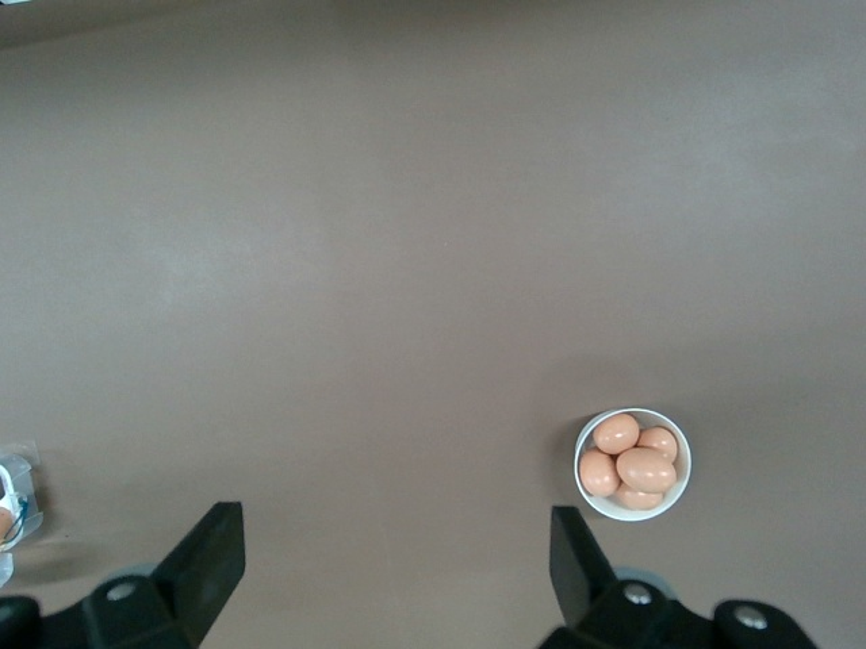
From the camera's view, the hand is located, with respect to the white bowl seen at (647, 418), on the left.
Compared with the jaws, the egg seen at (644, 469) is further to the right in the image.
